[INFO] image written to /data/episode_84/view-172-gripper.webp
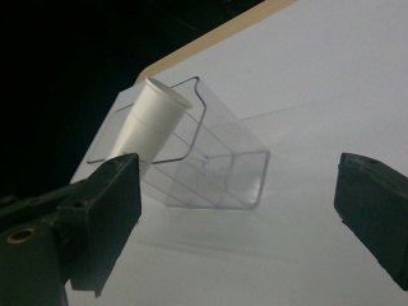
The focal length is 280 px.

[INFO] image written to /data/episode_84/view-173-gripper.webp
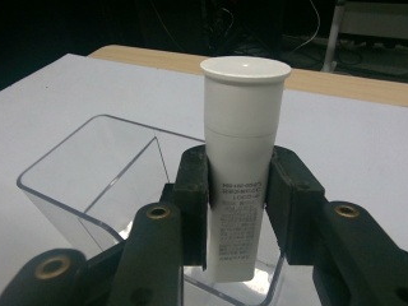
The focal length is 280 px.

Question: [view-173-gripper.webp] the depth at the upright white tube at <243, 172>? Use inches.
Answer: 3.4

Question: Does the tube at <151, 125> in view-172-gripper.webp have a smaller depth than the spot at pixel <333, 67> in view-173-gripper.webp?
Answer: yes

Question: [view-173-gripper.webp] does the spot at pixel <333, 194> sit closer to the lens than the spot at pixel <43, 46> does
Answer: yes

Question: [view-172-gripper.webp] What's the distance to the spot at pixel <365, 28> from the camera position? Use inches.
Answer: 10.0

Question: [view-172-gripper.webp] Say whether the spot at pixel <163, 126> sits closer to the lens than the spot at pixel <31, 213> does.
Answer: yes

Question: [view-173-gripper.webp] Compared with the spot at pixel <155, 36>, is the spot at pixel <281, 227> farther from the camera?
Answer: no

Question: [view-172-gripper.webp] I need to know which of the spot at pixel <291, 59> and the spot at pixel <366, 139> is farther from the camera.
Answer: spot at pixel <291, 59>

